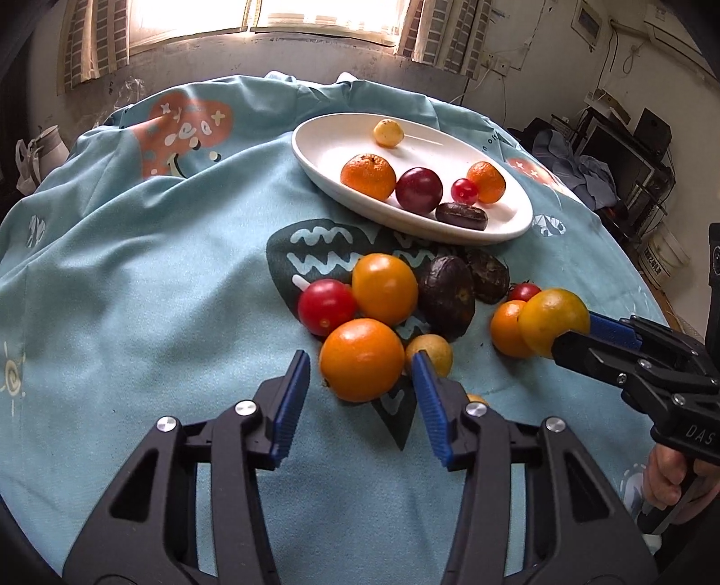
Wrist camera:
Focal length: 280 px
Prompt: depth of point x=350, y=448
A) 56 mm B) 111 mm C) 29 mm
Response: B

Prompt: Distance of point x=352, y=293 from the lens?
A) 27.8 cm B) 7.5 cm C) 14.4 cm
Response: C

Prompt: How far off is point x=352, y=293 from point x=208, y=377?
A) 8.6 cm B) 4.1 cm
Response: A

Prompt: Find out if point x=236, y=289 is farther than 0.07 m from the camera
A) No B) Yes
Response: B

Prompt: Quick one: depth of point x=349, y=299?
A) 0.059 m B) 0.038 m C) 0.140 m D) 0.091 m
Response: C

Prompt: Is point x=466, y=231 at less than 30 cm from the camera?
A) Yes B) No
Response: A

